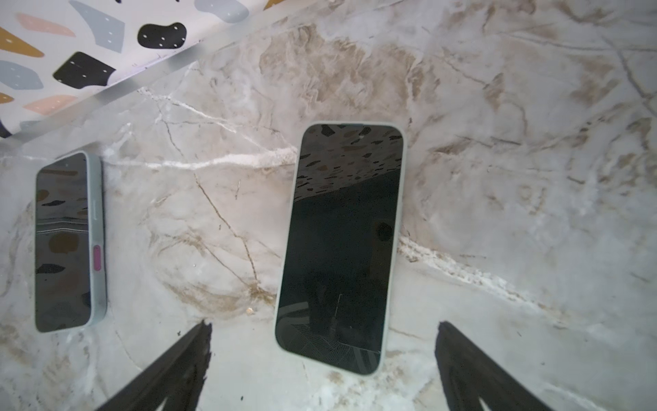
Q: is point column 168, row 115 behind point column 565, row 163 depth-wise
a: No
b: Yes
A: b
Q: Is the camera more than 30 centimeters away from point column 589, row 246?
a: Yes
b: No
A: b
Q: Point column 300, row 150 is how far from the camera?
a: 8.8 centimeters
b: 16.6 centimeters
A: b
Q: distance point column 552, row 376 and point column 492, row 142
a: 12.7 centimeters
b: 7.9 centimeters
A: a
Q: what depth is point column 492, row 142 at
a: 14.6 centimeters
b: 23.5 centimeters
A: a
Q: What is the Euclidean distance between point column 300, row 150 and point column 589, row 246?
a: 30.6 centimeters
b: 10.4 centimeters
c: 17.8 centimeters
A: c
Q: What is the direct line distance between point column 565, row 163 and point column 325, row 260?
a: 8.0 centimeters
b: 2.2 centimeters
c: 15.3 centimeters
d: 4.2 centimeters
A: c
